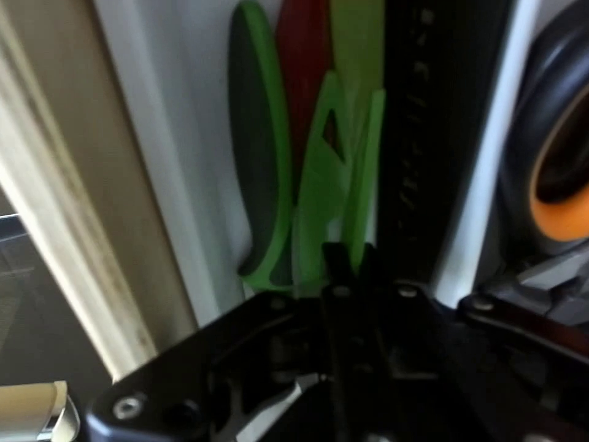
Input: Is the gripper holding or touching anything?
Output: Its tips are at the lower ends of the bright green utensils and seem to be touching them, though a firm grip isn't clear.
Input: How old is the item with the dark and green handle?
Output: The photo doesn't show how old it is, so I can't tell.
Input: In terms of distance from the camera, does the surface at (x=536, y=103) exceed the dark-and-green handle at (x=260, y=142)? Answer yes or no.
Output: no
Input: Which of these is closer to the viewer: the thin upright strip at (x=362, y=189) or the wooden side wall at (x=52, y=153)?
Output: the wooden side wall
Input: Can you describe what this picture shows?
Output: A black gripper reaches into a drawer with white dividers, where green, red and dark utensils lie in one compartment and a black and orange looped handle sits off to the right.
Input: Estimate depth: the white divider at (x=487, y=153).
Output: 134 mm
